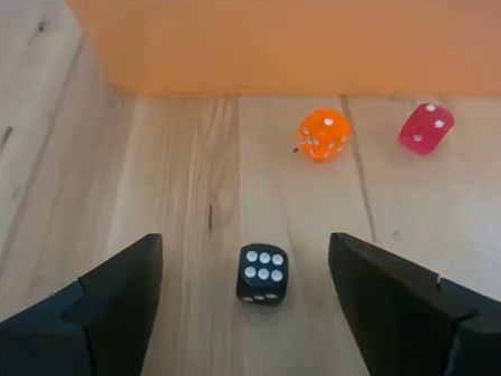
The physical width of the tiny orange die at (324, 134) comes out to 2.0 centimetres.
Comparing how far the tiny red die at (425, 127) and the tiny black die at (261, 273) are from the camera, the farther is the tiny red die.
